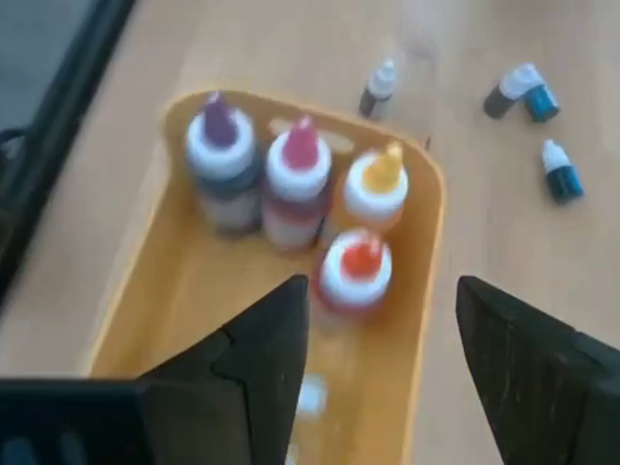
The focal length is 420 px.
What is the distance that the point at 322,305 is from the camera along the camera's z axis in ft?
0.581

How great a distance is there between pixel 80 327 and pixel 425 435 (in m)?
0.198

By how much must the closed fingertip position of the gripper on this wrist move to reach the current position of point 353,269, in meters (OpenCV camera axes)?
(-0.003, -0.005, 0.046)

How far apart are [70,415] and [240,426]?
36 millimetres

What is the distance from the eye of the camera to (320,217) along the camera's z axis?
201 millimetres

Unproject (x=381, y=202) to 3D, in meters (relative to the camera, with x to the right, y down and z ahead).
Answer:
(0.029, -0.012, 0.169)

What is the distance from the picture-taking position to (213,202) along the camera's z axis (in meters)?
0.196

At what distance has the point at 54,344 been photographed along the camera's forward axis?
0.230 metres

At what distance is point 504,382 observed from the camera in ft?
0.255

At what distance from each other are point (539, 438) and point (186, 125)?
18.9 centimetres

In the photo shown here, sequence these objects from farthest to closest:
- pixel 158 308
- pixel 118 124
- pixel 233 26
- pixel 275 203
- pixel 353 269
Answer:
pixel 233 26
pixel 118 124
pixel 158 308
pixel 275 203
pixel 353 269

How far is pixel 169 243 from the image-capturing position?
9.31 inches

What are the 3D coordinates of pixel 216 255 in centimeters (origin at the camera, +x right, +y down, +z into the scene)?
(-5.4, 1.3, 24.9)

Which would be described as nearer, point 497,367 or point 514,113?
point 497,367

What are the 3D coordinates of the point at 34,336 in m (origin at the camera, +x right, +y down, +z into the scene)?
(-0.144, 0.055, 0.230)

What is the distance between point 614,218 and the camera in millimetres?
289

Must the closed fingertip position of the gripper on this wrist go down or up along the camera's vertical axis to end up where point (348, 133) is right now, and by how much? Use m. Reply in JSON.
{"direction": "up", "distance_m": 0.067}

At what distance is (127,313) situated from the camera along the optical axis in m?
0.202

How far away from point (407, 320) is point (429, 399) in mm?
77

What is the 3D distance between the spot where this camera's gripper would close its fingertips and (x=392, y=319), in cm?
11.0

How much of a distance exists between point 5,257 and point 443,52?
0.322 m

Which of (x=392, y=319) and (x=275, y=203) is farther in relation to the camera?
(x=392, y=319)

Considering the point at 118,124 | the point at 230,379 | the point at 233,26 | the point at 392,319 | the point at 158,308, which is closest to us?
the point at 230,379

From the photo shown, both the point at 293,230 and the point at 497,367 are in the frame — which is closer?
the point at 497,367

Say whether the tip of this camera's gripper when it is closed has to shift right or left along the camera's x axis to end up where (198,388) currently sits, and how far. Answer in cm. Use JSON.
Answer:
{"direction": "left", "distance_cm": 3.3}

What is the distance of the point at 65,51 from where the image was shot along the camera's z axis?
0.282m

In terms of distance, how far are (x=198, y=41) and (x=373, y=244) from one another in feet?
0.737
